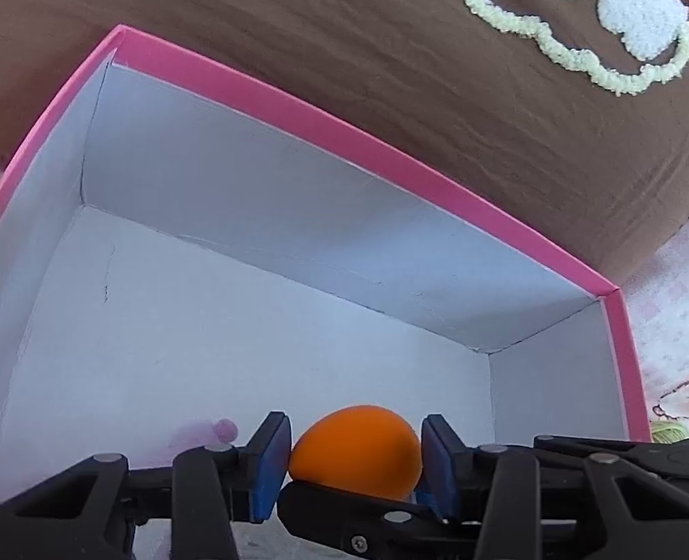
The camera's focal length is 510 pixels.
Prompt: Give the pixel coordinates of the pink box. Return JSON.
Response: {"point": [29, 160]}

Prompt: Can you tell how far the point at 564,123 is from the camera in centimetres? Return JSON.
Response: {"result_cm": 21.6}

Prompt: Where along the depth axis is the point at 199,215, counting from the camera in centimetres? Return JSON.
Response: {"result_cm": 23.6}

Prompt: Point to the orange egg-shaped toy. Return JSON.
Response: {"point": [359, 450]}

